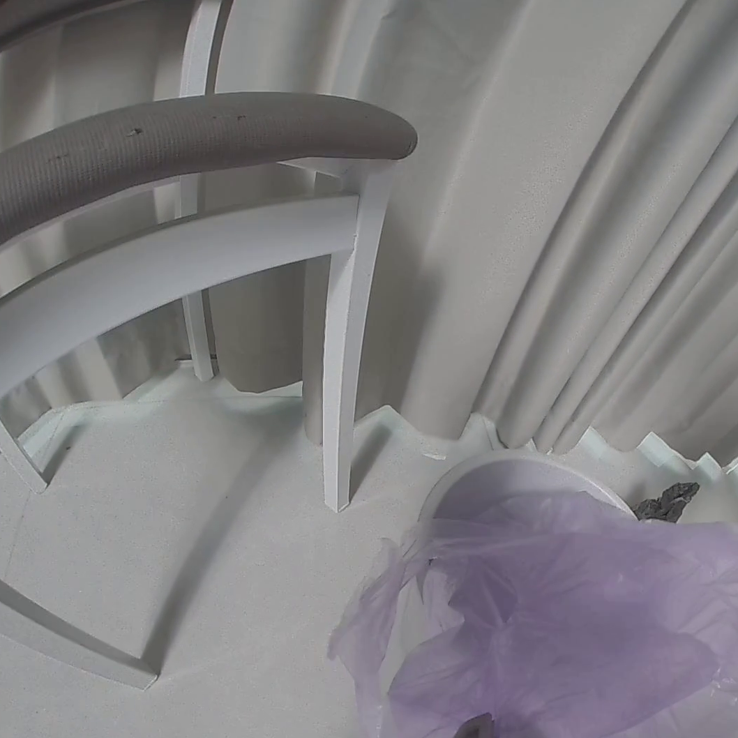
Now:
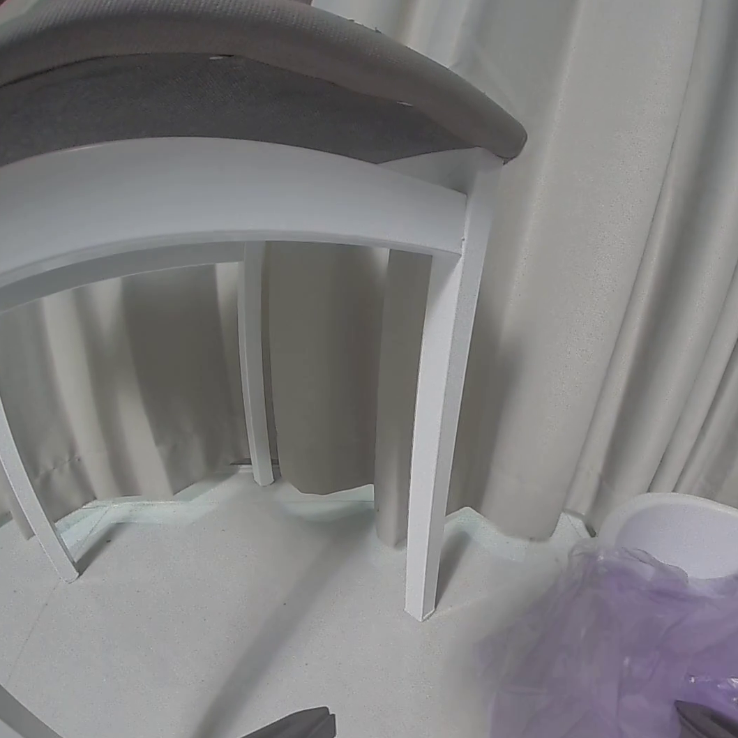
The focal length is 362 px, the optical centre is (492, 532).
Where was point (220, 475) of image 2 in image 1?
[163, 372]
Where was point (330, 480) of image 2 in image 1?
[264, 381]
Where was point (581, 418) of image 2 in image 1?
[490, 346]
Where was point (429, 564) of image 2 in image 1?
[341, 469]
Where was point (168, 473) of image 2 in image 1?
[116, 378]
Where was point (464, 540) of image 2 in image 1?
[384, 435]
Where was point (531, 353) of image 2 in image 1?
[450, 281]
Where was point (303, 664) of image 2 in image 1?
[244, 548]
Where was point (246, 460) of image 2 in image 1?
[187, 355]
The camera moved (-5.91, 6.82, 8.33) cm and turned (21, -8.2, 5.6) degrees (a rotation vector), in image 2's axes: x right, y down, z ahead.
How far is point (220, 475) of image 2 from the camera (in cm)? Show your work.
Same point in image 1: (163, 372)
Lens distortion: too large to triangulate
Estimated depth: about 51.0 cm
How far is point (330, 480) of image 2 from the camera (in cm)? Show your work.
Same point in image 1: (264, 381)
Lens distortion: too large to triangulate
Estimated depth: about 50.4 cm
